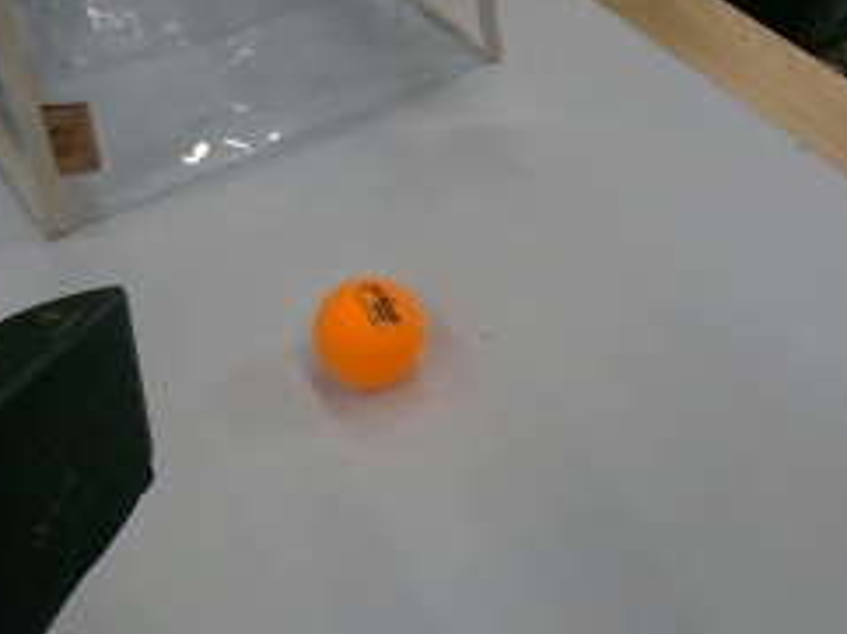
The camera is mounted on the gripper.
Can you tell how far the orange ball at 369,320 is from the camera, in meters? around 0.262 meters
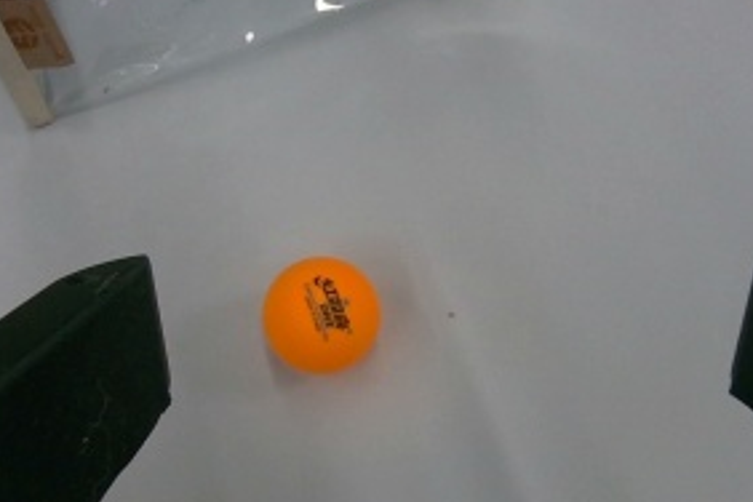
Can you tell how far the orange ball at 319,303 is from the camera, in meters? around 0.183 meters
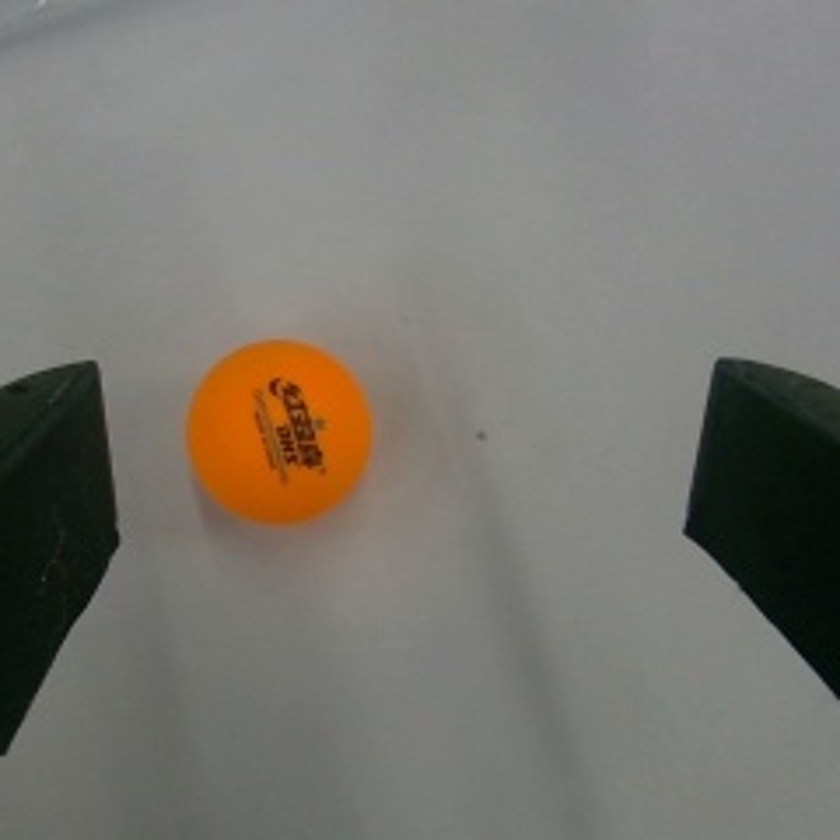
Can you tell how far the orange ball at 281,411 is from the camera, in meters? around 0.148 meters
